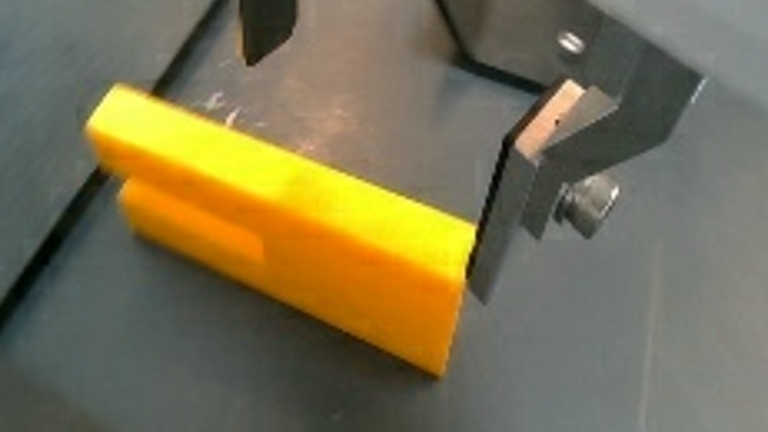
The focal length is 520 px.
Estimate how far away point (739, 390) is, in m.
0.20
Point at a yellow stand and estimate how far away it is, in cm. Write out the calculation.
Position in the image: (384, 267)
Edge pixels: (87, 125), (456, 301)
Size in pixels = √((456 - 87)² + (301 - 125)²) = 409 px
Physical size ≈ 14.8 cm
Depth = focal length · physical size / size in pixels = 520 · 14.8 / 409 = 18.8 cm
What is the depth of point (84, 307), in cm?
22.7
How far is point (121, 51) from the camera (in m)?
0.27
